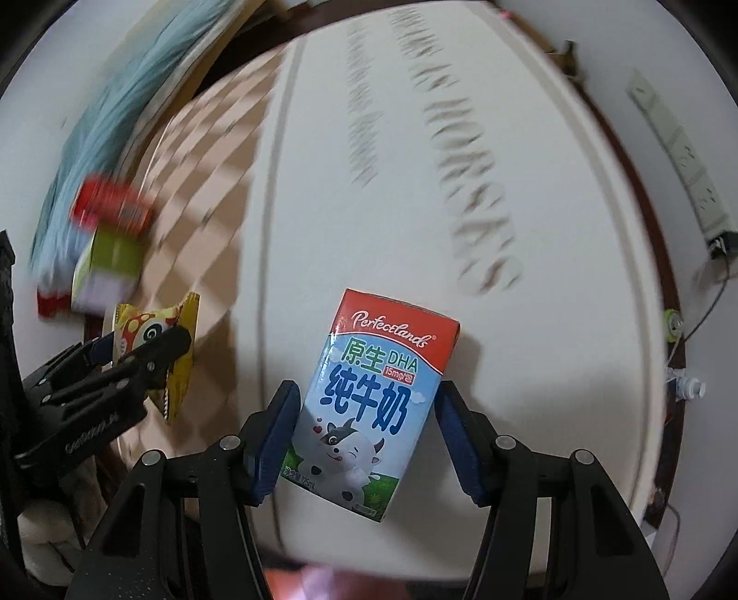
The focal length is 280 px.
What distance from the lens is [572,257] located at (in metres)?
0.116

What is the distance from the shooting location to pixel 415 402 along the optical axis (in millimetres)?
92

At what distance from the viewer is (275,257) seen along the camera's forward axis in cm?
17.7

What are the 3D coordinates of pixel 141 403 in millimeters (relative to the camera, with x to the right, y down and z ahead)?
(-116, 46, 106)

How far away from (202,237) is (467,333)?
0.220m

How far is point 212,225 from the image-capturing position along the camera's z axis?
0.683 feet

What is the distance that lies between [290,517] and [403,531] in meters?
0.075

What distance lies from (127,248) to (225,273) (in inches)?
7.37

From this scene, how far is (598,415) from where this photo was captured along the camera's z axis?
3.94 inches

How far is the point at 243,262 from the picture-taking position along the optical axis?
18.7 cm

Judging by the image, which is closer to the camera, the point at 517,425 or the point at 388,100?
the point at 517,425

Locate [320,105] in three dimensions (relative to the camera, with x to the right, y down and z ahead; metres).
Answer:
(-0.040, -0.175, 0.192)

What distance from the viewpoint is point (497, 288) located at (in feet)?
0.422

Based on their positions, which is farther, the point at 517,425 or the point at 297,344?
the point at 297,344

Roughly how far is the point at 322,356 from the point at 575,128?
0.682ft

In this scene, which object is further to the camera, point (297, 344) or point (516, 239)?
point (297, 344)

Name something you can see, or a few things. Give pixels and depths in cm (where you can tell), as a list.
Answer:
- cartoon cow (347, 459): 8.8 cm
- white power strip (678, 153)

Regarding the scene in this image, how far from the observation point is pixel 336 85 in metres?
0.192
